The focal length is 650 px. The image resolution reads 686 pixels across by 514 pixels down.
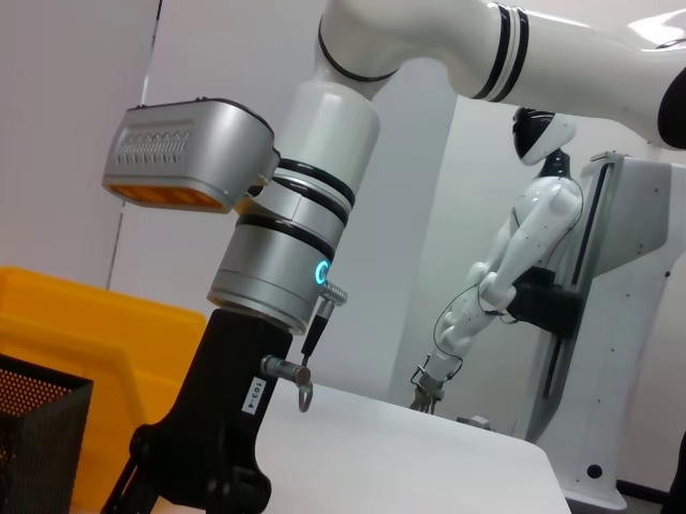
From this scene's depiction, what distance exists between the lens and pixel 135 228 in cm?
87.8

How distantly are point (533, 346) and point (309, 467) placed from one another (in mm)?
2247

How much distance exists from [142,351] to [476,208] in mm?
2235

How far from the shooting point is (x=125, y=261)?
0.883m

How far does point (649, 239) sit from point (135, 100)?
1631 millimetres

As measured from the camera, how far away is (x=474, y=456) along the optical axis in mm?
705

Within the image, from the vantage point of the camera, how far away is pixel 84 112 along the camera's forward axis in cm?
75.0

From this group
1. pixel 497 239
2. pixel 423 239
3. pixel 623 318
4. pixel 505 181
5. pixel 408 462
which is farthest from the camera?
pixel 505 181

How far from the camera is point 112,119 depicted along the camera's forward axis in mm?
808

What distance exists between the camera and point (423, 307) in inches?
106.60

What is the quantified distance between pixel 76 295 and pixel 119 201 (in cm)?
33.7

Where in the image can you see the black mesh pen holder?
[32, 439]

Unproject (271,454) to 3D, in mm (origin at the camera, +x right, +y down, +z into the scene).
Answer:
(-58, 179, 600)

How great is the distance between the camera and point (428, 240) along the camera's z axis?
8.794ft

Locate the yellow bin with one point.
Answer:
(107, 332)

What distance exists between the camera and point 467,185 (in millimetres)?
2642

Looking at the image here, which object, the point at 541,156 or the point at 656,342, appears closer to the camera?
the point at 541,156

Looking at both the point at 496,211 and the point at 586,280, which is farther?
the point at 496,211

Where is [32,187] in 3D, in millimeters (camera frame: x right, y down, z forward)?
(-318, -75, 692)
